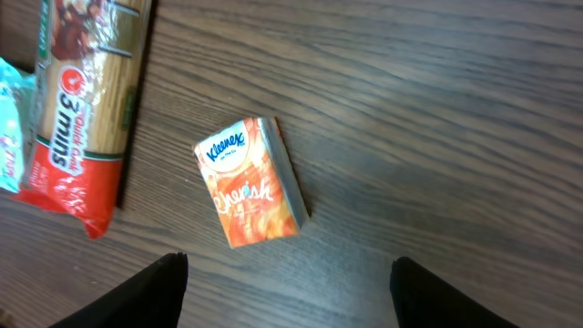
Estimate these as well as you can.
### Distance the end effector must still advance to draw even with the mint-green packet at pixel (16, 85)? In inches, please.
6.3 inches

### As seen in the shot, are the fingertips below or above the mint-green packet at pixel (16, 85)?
below

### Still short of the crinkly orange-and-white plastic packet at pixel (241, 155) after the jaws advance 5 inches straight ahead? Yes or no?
no

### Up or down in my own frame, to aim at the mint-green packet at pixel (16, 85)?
up

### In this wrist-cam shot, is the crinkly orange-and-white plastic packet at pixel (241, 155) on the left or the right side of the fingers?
left

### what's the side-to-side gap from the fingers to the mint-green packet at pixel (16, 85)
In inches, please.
left: 8.5 inches

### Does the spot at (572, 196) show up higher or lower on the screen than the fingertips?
higher

